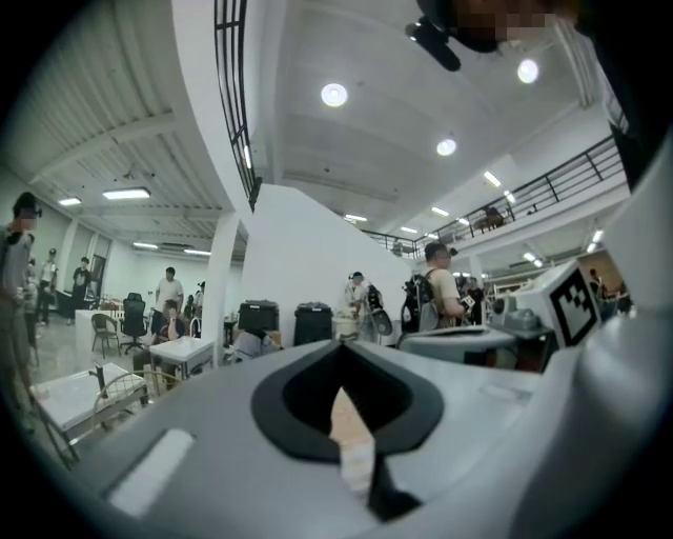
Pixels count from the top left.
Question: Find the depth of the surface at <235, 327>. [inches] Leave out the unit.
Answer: 113.5

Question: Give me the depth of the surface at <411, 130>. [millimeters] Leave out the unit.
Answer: 3649

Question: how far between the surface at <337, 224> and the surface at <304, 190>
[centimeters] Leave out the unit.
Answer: 419.6

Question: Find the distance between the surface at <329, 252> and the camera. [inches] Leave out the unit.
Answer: 132.7

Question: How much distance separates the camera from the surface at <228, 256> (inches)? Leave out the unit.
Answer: 79.3

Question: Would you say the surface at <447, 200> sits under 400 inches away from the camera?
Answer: yes

